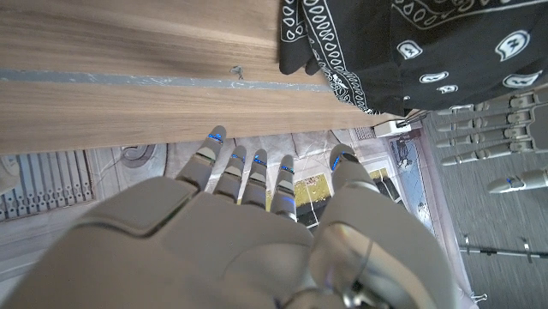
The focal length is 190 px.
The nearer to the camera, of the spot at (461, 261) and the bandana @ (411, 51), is the bandana @ (411, 51).
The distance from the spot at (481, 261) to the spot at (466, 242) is 0.141 m.
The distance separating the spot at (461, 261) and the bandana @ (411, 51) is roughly 1.156 m.
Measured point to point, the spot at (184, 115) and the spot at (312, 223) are 0.429 m apart.
